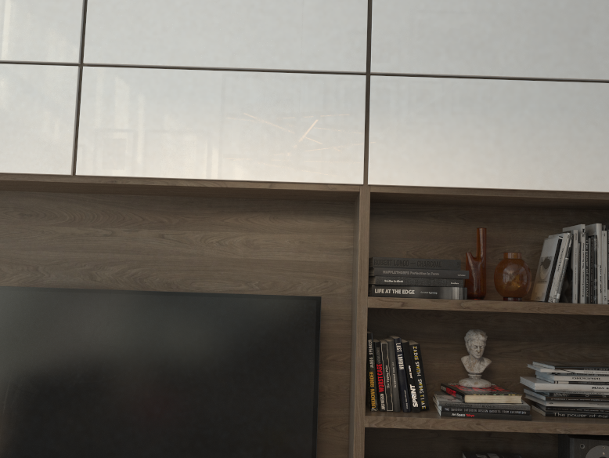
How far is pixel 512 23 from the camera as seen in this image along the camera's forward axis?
7.89ft

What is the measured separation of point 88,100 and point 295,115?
0.72 metres

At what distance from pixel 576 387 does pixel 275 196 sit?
4.11 feet

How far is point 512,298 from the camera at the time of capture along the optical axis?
2.45 metres

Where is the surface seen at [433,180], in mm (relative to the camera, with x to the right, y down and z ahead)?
(440, -165, 2364)

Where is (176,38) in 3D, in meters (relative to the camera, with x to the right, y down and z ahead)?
(-0.45, -0.67, 2.41)

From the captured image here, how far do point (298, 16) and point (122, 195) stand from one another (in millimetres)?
967

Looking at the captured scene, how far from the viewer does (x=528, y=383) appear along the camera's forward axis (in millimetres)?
2460

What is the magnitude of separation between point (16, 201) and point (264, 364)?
1.15m

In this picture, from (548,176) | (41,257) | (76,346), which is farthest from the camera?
(41,257)

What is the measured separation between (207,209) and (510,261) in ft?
3.77

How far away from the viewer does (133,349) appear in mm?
2525

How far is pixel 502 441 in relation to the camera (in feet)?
8.60

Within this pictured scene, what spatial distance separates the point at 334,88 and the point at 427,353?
1.06 m

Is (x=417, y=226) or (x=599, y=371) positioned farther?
(x=417, y=226)

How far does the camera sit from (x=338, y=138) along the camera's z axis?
2.38m

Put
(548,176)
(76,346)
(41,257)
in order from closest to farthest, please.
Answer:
(548,176), (76,346), (41,257)

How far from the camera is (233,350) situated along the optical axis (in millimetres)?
2520

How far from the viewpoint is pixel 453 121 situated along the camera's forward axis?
238cm

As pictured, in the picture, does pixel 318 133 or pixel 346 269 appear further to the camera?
pixel 346 269

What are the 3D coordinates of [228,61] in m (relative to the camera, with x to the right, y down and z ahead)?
(-0.27, -0.58, 2.40)

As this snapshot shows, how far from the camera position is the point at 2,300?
2541 mm

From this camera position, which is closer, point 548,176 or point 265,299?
point 548,176
